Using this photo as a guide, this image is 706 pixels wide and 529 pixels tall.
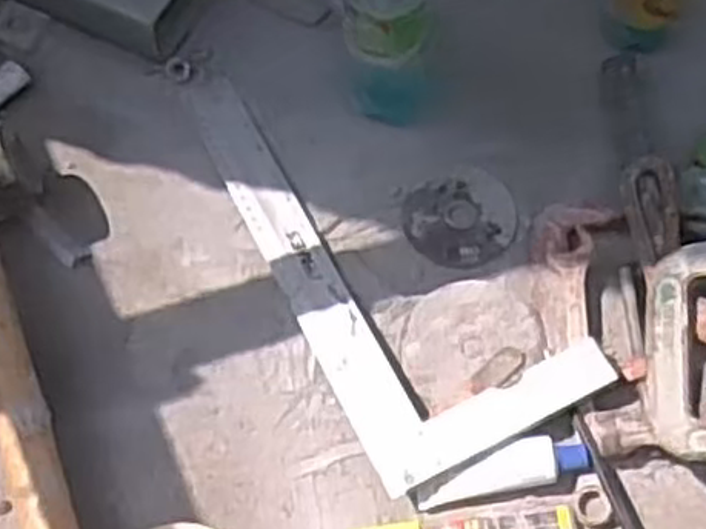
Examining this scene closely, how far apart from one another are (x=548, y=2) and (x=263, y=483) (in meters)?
0.449

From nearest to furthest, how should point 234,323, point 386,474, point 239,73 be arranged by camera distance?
1. point 386,474
2. point 234,323
3. point 239,73

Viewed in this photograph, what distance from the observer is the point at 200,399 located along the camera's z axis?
2.297 ft

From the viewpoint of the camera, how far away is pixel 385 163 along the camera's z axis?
77.5 cm

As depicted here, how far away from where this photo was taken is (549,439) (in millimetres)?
652

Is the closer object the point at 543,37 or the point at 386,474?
the point at 386,474

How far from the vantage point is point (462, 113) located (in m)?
0.792

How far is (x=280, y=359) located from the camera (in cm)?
71.0

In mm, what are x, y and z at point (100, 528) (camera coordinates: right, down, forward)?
(-161, 170, 661)

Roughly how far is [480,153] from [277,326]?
0.675 feet

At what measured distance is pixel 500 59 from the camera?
0.812 m

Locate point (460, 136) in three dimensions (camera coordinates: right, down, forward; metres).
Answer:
(0.083, -0.098, 0.783)

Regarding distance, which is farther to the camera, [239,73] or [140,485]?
[239,73]

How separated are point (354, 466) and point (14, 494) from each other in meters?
0.213

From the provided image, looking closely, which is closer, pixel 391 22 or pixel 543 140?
pixel 391 22

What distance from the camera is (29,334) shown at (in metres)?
0.722

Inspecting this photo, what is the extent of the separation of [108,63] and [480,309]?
1.168 feet

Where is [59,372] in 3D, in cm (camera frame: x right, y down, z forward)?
(-19.9, 7.5, 70.9)

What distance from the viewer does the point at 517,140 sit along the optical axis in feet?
2.562

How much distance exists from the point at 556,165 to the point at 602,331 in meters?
0.137

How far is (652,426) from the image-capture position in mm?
630

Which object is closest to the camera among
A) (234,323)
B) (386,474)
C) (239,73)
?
(386,474)

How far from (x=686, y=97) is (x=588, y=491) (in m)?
0.321
